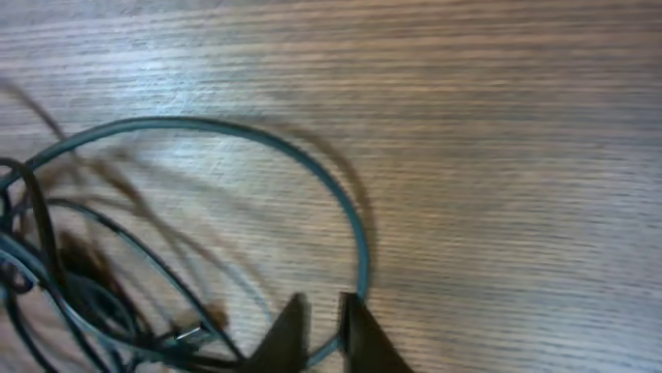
Operator: Assess if the spot at 18,111 is at a larger distance from the camera than the spot at 264,89. Reply YES or NO.
Robot: YES
Operator: Find the depth of the spot at 643,98.
Robot: 9.8 cm
Operator: Please tell me the depth of the spot at 461,232 as seen from the camera.
Robot: 11.6 cm
Operator: What is the depth value of the spot at 555,197?
Robot: 10.8 cm
